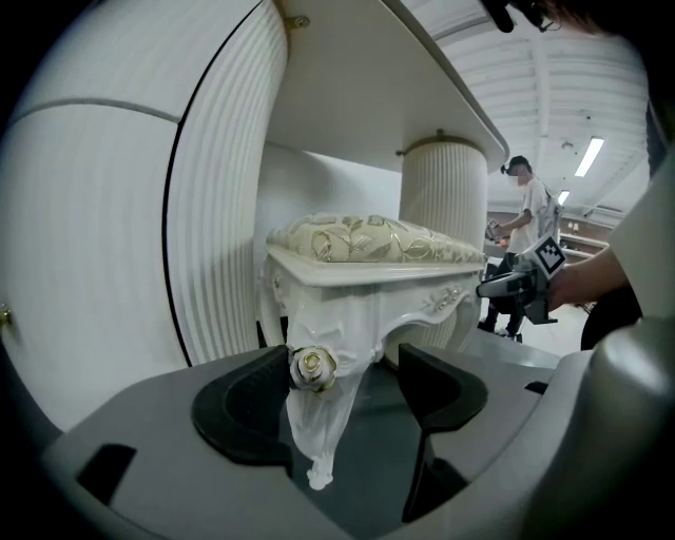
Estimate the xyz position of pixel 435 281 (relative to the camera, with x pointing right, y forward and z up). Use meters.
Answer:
(0.094, 0.144, -0.011)

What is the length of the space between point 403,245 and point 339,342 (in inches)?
2.74

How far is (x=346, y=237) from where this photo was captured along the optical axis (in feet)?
0.257

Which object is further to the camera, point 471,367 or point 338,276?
point 338,276

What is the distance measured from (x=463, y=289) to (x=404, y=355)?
195mm

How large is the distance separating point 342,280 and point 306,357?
4.3 centimetres

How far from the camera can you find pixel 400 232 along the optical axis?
0.095 metres

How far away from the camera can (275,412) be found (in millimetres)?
61

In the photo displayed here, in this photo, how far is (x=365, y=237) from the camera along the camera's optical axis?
8.2 cm

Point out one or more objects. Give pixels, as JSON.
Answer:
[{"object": "ceiling light", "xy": [587, 156]}]

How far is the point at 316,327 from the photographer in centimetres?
8.3

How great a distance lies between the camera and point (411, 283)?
119 mm

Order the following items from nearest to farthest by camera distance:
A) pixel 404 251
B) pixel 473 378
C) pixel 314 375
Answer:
pixel 473 378, pixel 314 375, pixel 404 251

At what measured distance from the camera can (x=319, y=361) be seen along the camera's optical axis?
72 millimetres

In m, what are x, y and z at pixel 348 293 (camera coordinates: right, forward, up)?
(0.004, 0.084, -0.013)

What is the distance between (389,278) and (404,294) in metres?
0.036

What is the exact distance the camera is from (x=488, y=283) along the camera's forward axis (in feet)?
0.738
